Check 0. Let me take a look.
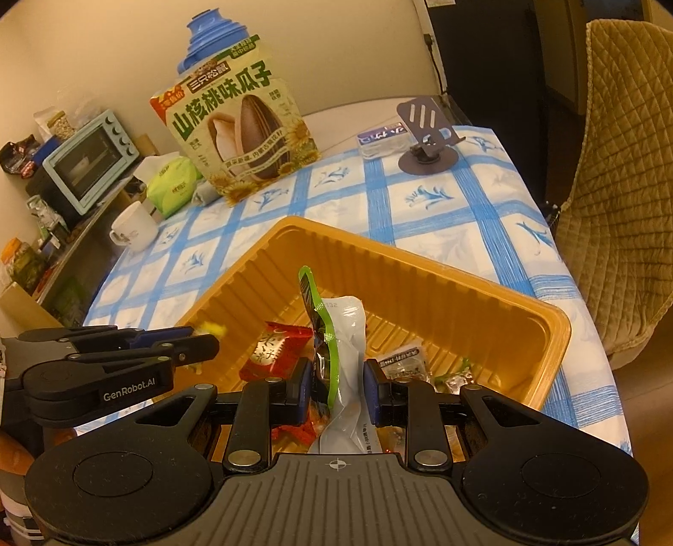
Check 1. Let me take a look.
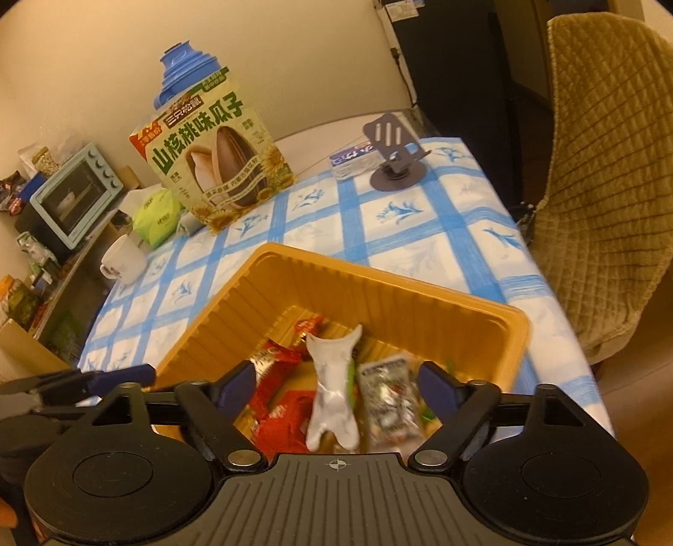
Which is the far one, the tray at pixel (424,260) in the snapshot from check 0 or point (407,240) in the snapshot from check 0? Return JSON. {"value": "point (407,240) in the snapshot from check 0"}
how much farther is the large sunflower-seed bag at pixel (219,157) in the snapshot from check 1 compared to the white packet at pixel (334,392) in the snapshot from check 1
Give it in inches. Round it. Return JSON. {"value_in": 10}
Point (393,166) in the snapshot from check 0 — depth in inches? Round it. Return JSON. {"value_in": 17}
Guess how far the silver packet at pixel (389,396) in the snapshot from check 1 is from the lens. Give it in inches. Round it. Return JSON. {"value_in": 8}
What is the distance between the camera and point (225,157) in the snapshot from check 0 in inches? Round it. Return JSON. {"value_in": 19}
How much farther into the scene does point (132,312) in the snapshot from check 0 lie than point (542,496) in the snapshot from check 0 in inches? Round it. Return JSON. {"value_in": 16}
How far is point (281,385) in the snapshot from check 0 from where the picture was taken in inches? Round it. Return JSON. {"value_in": 4}
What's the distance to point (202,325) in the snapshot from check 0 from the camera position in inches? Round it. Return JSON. {"value_in": 11}
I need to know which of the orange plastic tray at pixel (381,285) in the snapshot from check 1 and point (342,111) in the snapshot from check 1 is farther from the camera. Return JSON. {"value": "point (342,111) in the snapshot from check 1"}
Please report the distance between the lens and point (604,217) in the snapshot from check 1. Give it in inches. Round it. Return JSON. {"value_in": 20}
